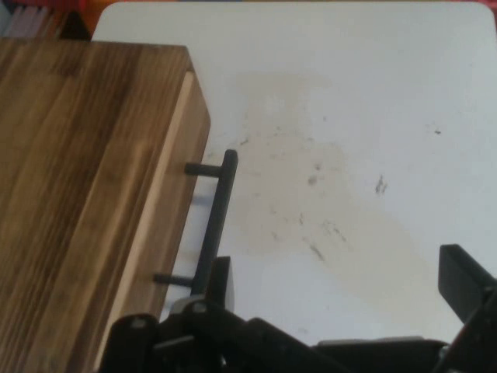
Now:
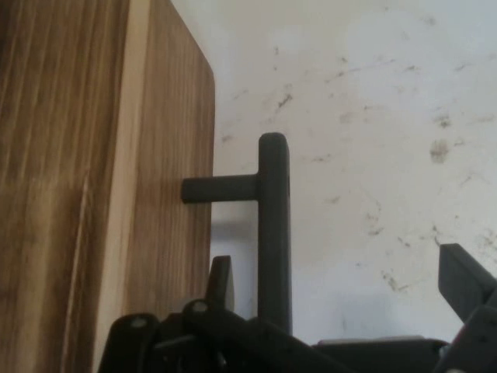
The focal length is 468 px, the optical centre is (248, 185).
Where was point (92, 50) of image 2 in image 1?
[166, 97]
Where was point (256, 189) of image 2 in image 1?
[219, 172]
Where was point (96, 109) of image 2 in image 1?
[163, 120]
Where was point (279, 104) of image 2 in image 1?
[241, 143]
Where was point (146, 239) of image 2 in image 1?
[170, 176]
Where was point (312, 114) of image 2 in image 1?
[256, 151]
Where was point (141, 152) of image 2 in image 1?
[176, 141]
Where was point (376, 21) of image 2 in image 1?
[298, 113]
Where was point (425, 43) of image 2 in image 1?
[319, 129]
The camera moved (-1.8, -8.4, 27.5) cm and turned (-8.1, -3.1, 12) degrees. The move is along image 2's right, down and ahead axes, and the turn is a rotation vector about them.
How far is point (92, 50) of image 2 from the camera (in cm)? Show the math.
In image 1: (166, 97)
Lens distortion: small
Without the rotation = (166, 97) rotated by (8.1, 3.1, -12) degrees = (165, 45)
Shift in x = 165 − 92 = 73 px
Pixels from centre = 165 − 248 = -83 px
Depth = (focal length × move right − pixels from centre × move ahead) ÷ shift = (468 × (-1.8) − (-83) × 27.5) ÷ 73 = (-842.4 − (-2282.5)) ÷ 73 = 1440.1 ÷ 73 = 19.7 cm
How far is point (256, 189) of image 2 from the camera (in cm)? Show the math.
In image 1: (219, 172)
Lens distortion: small
Without the rotation = (219, 172) rotated by (8.1, 3.1, -12) degrees = (235, 109)
Shift in y = 109 − 189 = -80 px
Pixels from centre = 109 − 185 = -76 px
Depth = (focal length × move down − pixels from centre × move ahead) ÷ shift = (468 × (-8.4) − (-76) × 27.5) ÷ (-80) = (-3931.2 − (-2090)) ÷ (-80) = -1841.2 ÷ (-80) = 23.0 cm
